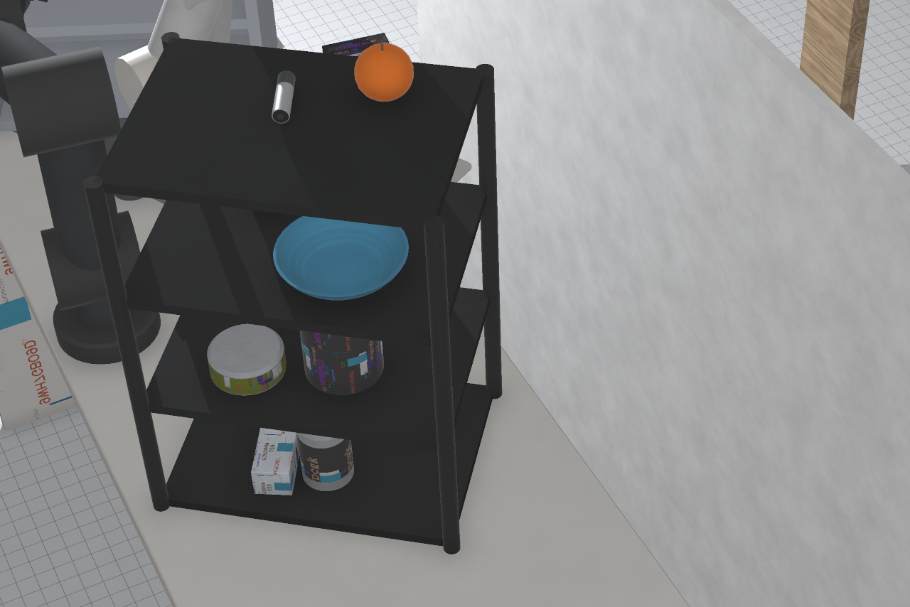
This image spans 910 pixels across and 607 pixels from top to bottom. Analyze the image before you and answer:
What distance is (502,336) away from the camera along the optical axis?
3419mm

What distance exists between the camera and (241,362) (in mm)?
2131

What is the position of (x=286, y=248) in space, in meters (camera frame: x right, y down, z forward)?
(-0.177, -0.058, 2.047)

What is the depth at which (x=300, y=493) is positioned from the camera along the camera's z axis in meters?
2.247

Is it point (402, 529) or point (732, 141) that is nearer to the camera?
point (402, 529)

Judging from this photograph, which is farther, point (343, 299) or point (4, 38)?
point (4, 38)

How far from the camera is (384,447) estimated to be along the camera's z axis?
2.294m

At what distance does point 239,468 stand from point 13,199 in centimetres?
62.0

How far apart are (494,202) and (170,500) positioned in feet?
1.681

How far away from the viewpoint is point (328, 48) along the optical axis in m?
2.598

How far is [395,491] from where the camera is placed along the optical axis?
2.244m

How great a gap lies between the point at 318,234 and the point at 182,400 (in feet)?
0.810

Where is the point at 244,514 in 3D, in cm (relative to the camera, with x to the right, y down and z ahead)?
(-24.2, 24.3, 223.7)

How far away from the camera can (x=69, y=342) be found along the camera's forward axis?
2.414 m

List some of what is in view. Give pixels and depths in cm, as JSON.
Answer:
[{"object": "bowl", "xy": [339, 256], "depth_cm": 205.9}, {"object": "can", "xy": [247, 359], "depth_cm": 213.4}]

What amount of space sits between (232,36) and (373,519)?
37.90 inches

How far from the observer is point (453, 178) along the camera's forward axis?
8.735 ft
